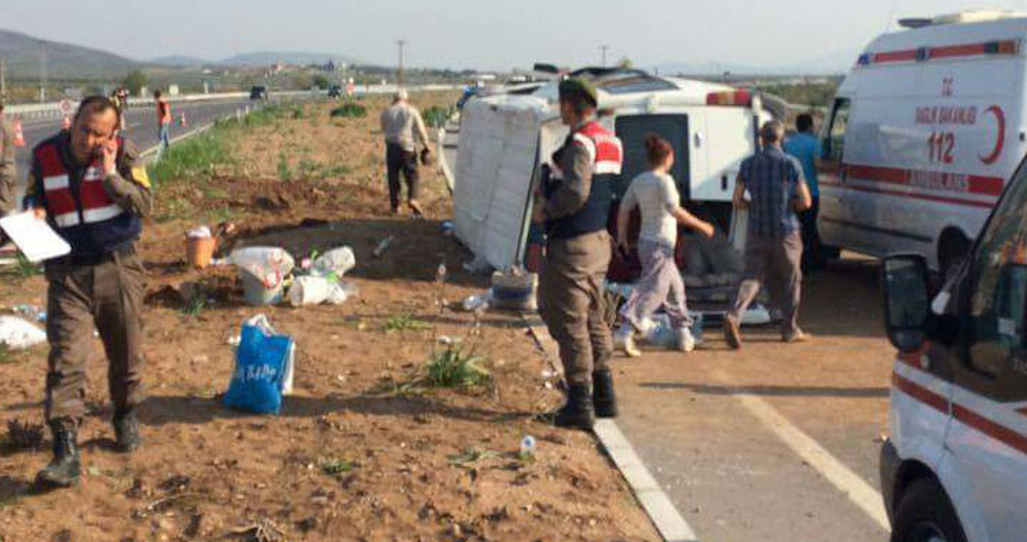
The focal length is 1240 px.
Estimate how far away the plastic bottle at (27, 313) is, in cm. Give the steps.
Endpoints: (13, 309), (45, 315)
Real size ≈ 28.0 cm
Size in pixels = sqrt((45 - 13)^2 + (315 - 309)^2) = 33 px
Distance from the camera = focal length * real size / size in pixels = 1240 * 28.0 / 33 = 1052.1 cm
